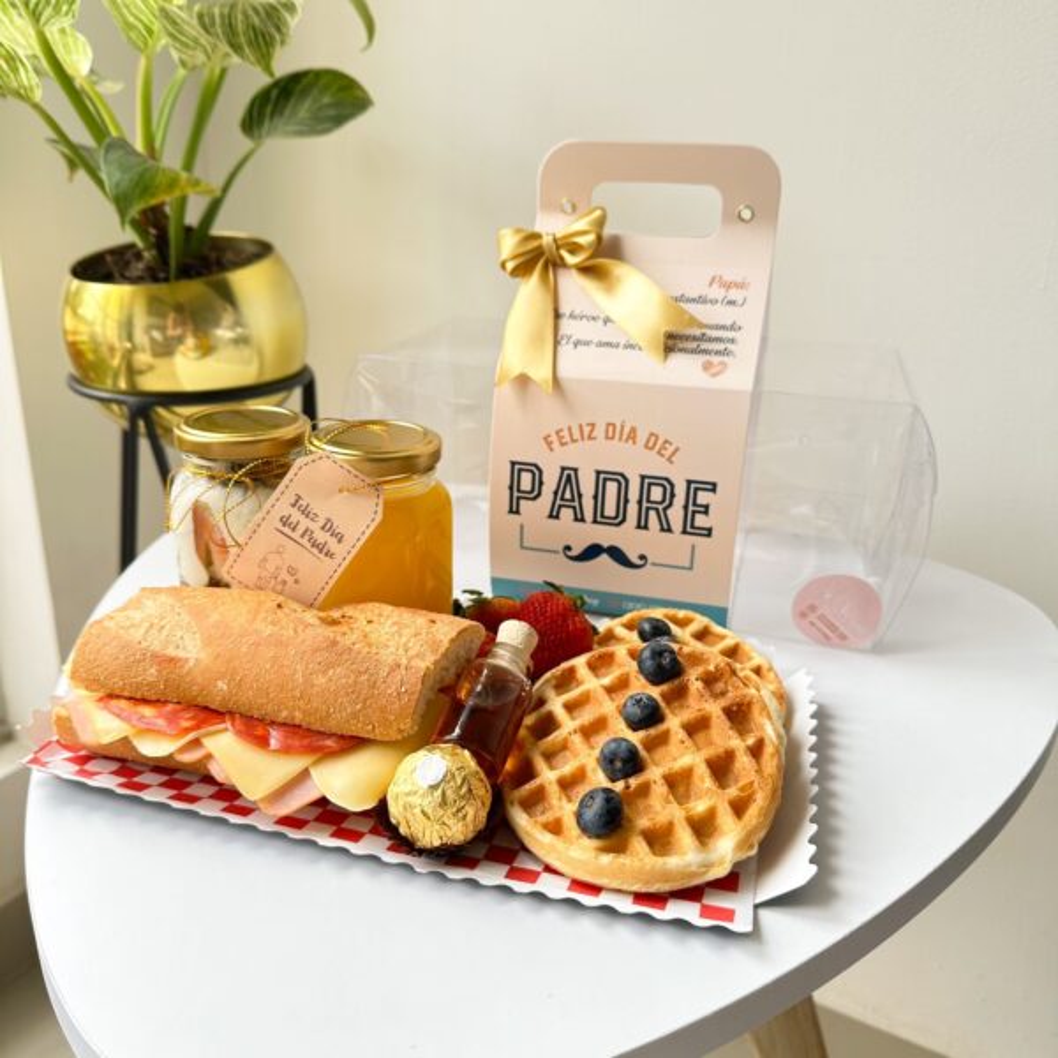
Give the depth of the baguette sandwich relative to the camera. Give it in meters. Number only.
0.585
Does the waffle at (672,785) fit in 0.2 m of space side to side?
yep
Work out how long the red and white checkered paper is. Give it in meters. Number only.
0.241
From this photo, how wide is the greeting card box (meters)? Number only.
0.100
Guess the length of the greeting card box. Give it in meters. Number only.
0.188
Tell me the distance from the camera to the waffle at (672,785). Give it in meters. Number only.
0.570
